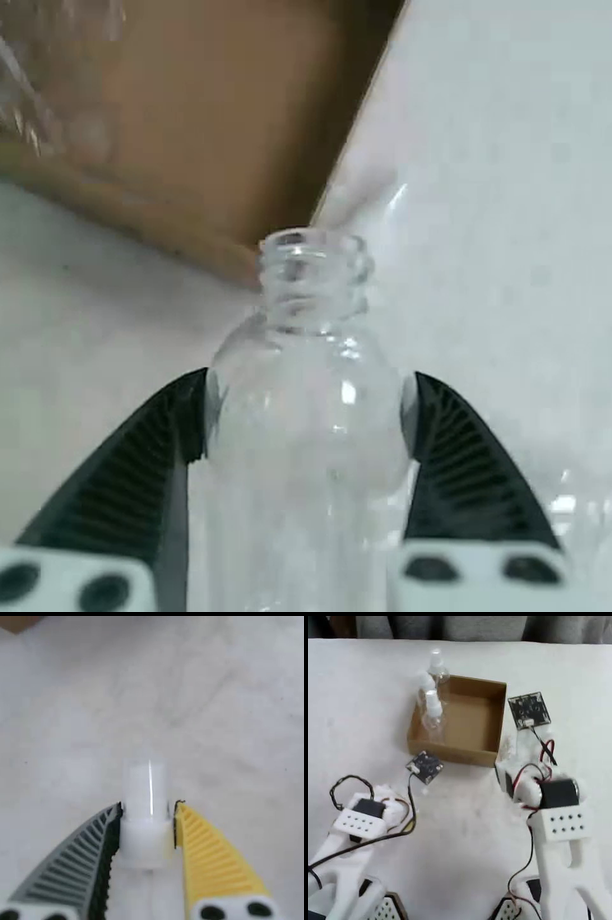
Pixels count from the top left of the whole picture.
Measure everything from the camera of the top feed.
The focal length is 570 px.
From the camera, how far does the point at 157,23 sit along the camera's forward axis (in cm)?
26.1

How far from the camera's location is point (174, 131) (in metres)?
0.255

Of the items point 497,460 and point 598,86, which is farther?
point 598,86

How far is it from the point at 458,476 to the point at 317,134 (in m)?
0.198

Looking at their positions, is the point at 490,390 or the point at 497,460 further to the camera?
the point at 490,390

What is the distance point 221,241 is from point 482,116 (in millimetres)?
145

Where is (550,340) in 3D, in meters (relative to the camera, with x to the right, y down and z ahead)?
(0.105, 0.015, 0.251)

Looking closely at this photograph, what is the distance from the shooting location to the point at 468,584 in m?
0.072

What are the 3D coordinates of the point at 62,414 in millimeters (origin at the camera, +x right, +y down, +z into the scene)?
(-99, 45, 234)

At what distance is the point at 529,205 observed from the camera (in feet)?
0.853

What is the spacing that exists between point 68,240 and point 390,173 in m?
0.144

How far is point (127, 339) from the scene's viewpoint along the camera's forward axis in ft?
0.788

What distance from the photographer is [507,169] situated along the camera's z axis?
0.859 ft

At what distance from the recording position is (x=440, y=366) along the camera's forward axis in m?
0.245

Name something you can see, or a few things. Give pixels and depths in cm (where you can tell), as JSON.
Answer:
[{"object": "bottle", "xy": [304, 435]}, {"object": "cardboard box", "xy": [197, 165], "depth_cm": 25.4}]

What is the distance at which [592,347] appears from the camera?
0.826 feet

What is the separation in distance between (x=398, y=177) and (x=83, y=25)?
0.158m
